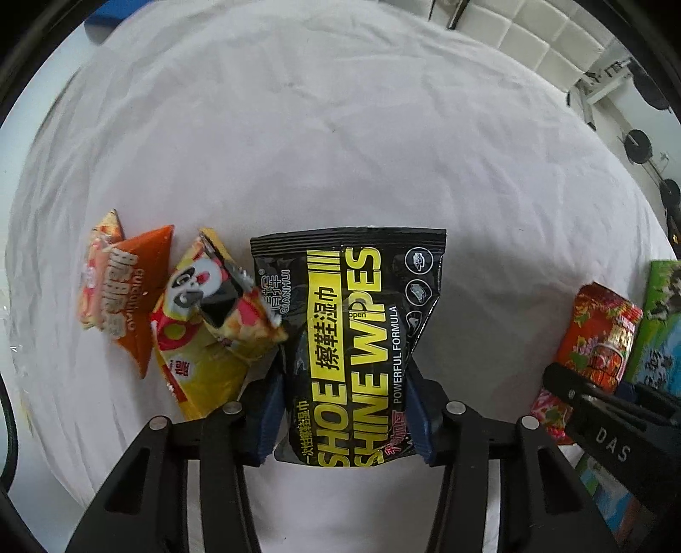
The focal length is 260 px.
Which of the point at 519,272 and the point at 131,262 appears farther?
the point at 519,272

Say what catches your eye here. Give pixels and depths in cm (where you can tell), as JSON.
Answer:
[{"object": "yellow panda snack bag", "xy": [204, 323]}, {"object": "black shoe wipes pack", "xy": [353, 331], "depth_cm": 9.0}, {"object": "red flowered pack", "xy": [595, 336]}, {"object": "orange snack bag", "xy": [123, 293], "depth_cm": 10.2}]

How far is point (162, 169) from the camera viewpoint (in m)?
0.119

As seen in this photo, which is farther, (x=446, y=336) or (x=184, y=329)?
(x=446, y=336)

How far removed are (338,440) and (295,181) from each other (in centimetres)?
11.8

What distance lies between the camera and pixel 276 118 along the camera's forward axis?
119 mm

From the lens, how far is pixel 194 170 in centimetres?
11.9

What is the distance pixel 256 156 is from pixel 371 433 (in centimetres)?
14.0

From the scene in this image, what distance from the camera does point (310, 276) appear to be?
0.090 meters

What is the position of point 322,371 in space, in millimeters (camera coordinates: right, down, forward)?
(-7, 30, 90)

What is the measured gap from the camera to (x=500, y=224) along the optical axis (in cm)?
12.1

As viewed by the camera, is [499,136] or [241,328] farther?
[499,136]

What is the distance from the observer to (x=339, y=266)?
90mm

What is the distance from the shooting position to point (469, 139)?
0.119 meters

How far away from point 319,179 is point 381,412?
108mm

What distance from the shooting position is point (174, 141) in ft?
0.386

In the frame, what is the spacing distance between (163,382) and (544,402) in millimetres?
230

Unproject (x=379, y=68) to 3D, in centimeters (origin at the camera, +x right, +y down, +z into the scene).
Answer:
(2.3, -13.4, 11.7)
